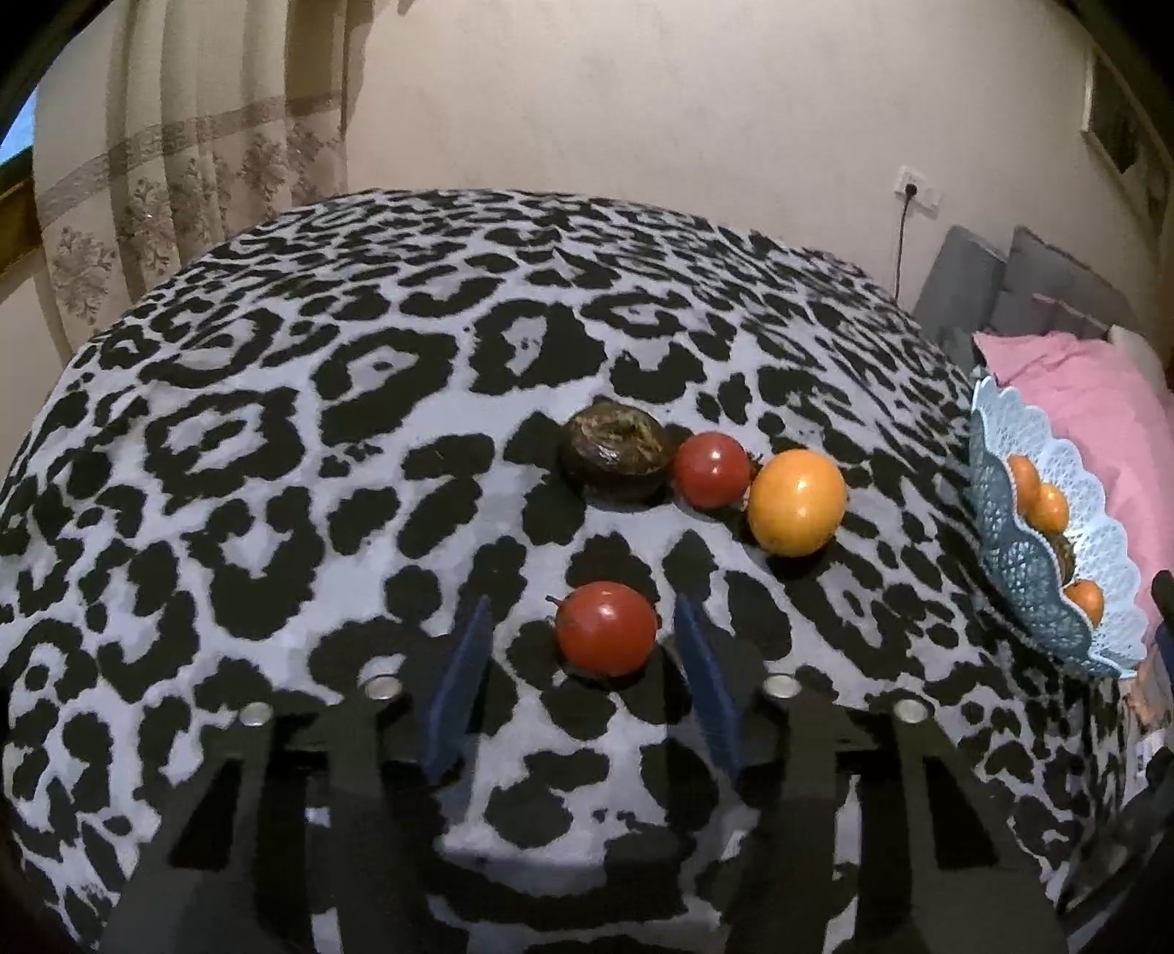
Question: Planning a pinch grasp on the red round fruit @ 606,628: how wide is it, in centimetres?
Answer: 2.8 cm

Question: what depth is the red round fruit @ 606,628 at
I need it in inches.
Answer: 4.4 in

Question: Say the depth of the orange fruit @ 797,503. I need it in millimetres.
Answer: 142 mm

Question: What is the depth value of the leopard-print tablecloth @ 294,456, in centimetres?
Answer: 15.4 cm

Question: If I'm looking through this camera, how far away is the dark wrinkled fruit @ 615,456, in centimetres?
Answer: 15.5 cm

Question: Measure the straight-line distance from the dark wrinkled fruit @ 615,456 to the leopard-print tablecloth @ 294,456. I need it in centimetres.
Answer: 12.6 cm

